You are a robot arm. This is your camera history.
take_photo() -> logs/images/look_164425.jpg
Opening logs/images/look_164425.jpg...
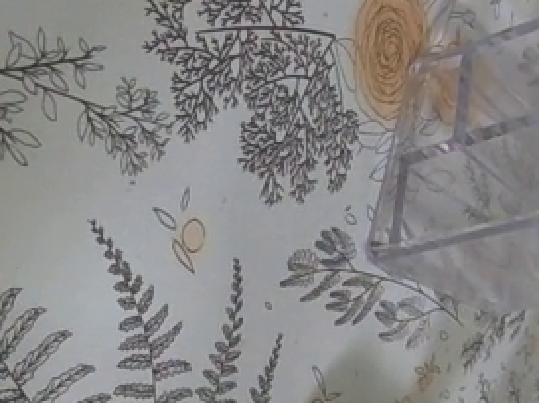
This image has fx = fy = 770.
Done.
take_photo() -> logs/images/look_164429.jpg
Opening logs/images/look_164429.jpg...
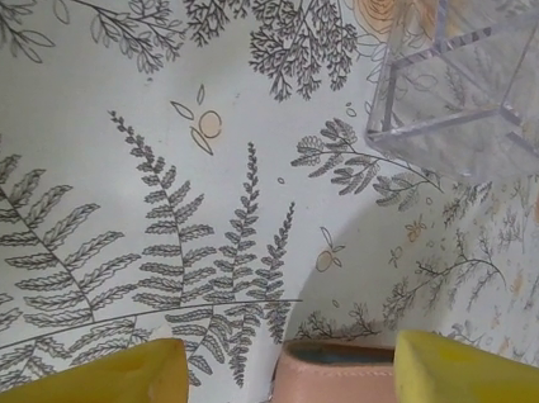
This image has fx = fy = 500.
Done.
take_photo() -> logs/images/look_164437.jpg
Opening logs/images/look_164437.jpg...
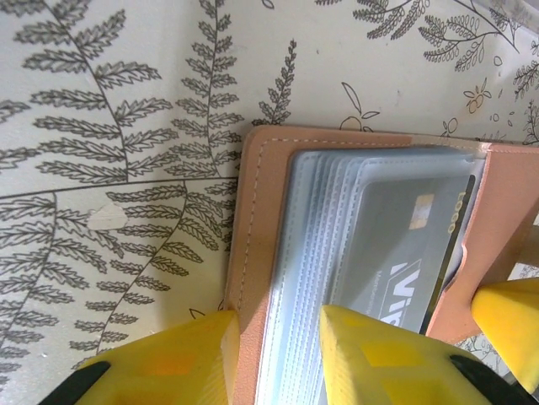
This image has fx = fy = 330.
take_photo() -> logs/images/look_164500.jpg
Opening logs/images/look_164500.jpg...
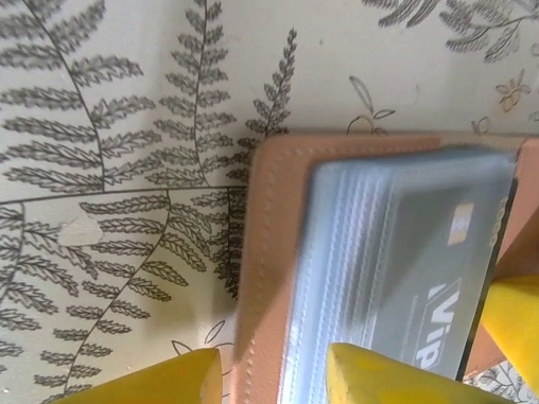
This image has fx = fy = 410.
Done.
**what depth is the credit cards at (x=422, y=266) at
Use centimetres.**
10.4 cm

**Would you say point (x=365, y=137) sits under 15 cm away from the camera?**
yes

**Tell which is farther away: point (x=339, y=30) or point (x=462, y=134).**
point (x=462, y=134)

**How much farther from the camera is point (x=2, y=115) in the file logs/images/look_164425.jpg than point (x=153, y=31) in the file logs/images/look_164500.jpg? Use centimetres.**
5.7 cm

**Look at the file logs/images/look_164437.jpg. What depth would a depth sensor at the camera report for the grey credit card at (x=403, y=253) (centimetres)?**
10.3 cm

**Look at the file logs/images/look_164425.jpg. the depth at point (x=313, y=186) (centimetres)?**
20.0 cm

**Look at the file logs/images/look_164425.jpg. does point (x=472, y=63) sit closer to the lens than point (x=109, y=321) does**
no

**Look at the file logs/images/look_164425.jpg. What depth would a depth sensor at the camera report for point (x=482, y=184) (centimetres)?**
22.0 cm

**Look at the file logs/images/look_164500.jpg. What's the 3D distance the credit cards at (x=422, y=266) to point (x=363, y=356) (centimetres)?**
3.4 cm

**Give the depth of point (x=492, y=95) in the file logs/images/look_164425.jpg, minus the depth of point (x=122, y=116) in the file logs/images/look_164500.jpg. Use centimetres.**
14.6 cm

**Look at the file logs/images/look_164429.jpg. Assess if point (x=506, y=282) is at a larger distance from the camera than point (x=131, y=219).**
yes

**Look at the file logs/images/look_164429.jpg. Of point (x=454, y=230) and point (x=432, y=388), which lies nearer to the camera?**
point (x=432, y=388)

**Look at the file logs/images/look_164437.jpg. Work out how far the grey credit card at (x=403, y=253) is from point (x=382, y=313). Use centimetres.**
2.2 cm

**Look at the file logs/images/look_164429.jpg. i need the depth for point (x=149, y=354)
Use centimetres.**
8.4 cm

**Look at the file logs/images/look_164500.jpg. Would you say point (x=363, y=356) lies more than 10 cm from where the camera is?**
no

